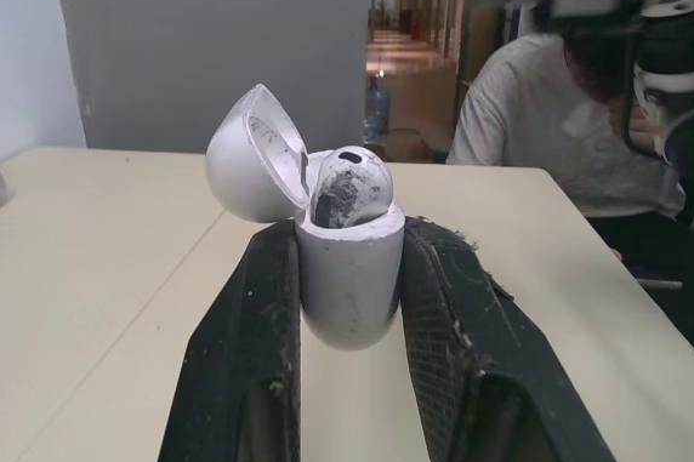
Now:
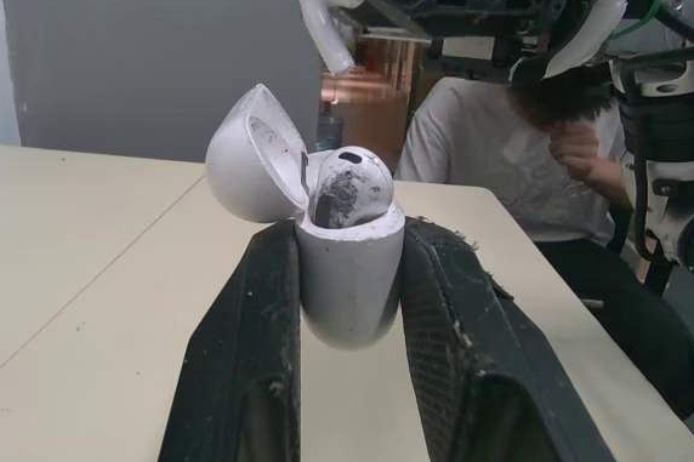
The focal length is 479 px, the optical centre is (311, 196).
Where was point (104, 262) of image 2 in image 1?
[175, 263]
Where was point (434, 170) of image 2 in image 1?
[490, 147]
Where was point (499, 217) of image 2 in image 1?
[558, 200]
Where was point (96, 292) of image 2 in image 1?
[170, 293]
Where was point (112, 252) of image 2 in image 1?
[180, 253]
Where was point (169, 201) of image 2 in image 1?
hidden
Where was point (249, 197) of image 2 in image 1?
moved
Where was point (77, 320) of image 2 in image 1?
[155, 321]
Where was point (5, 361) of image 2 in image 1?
[98, 361]
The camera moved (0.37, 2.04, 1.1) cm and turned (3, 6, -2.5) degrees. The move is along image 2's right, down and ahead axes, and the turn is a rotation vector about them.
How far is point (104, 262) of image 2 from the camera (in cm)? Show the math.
In image 1: (175, 263)
Lens distortion: small
Corrected for the turn = (175, 263) rotated by (-3, -6, 2.5) degrees = (114, 284)
Disparity in y = 284 - 262 = 22 px
Pixels from centre = 284 - 196 = 88 px
Depth = (focal length * move down - pixels from centre * move ahead) / disparity = (479 * 2.04 - 88 * 1.1) / 22 = (977.16 - 96.8) / 22 = 880.36 / 22 = 40.0 cm
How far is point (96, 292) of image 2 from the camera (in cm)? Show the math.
In image 1: (170, 293)
Lens distortion: small
Corrected for the turn = (170, 293) rotated by (-3, -6, 2.5) degrees = (106, 316)
Disparity in y = 316 - 292 = 24 px
Pixels from centre = 316 - 196 = 120 px
Depth = (focal length * move down - pixels from centre * move ahead) / disparity = (479 * 2.04 - 120 * 1.1) / 24 = (977.16 - 132) / 24 = 845.16 / 24 = 35.2 cm
